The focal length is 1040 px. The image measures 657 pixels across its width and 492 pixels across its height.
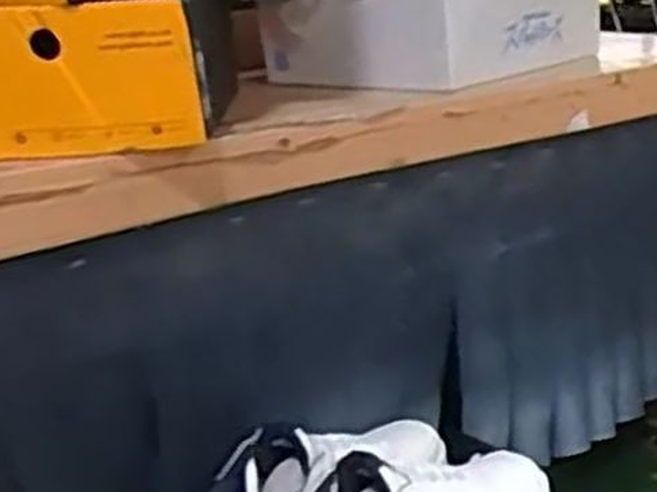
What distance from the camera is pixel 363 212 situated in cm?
92.0

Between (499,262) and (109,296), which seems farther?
(499,262)

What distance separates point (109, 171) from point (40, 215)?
0.056 meters

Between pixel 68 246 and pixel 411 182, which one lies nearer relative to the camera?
pixel 68 246

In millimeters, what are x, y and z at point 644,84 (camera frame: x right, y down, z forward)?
(337, -174, 1075)

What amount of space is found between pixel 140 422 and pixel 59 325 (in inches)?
4.03

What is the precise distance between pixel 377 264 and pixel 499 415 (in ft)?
0.768

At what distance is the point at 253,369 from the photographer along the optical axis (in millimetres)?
886

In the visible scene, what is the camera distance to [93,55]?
2.518 feet

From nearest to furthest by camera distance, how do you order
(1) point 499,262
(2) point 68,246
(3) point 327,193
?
1. (2) point 68,246
2. (3) point 327,193
3. (1) point 499,262

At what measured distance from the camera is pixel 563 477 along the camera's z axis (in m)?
1.061

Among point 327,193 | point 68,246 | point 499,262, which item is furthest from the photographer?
point 499,262

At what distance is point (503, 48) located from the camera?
1044 millimetres

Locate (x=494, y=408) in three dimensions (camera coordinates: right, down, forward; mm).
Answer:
(169, 166, 1046)

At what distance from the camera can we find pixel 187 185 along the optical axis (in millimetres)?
822

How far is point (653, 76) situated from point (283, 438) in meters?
0.562

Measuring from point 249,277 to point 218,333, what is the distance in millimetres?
52

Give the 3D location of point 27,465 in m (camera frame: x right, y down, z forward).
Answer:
(-0.211, 0.161, 0.817)

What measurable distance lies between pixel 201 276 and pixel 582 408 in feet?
1.534

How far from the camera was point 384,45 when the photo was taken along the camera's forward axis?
40.58 inches

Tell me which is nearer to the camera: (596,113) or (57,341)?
(57,341)

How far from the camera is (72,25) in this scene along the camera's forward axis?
0.756 meters

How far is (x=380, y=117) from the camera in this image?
0.911 meters
